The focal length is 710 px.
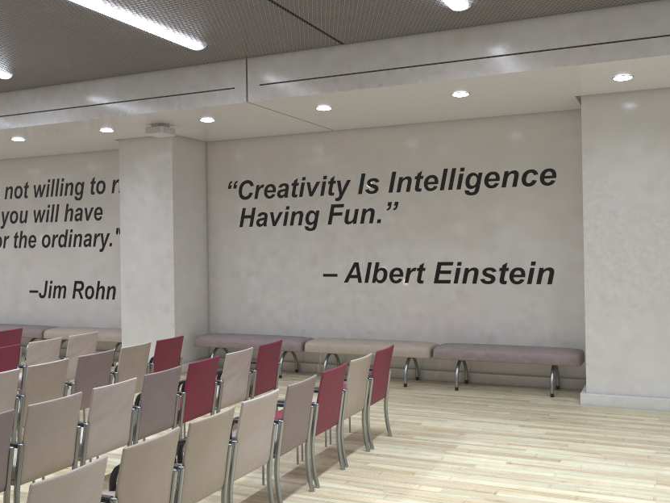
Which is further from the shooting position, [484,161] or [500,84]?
[484,161]

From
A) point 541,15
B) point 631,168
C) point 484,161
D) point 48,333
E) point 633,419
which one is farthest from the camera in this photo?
point 48,333

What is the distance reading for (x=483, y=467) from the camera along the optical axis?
19.5 feet

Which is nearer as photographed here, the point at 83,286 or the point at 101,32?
the point at 101,32

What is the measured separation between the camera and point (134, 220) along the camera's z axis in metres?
10.8

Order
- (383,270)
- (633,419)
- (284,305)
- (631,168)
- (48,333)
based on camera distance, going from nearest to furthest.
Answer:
1. (633,419)
2. (631,168)
3. (383,270)
4. (284,305)
5. (48,333)

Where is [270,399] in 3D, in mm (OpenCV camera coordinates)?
(-426, 976, 4757)

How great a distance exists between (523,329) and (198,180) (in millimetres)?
5344

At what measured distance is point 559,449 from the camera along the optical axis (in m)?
6.38

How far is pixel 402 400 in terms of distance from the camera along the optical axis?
8484 mm

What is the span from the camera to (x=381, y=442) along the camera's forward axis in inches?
265

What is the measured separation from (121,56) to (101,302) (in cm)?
541

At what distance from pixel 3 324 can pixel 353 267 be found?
264 inches

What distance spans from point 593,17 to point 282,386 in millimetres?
5814

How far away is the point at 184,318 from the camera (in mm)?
10738

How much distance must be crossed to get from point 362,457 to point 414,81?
3.73 metres

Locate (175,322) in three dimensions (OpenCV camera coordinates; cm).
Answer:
(-234, 104, 1055)

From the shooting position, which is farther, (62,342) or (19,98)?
(62,342)

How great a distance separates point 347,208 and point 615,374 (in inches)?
167

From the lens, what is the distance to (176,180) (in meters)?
10.6

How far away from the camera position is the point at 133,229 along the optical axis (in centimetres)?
1083

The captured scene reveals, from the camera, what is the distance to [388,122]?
963 cm

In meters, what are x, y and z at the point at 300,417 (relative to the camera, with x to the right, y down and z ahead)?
(-0.25, 1.20, 5.22)
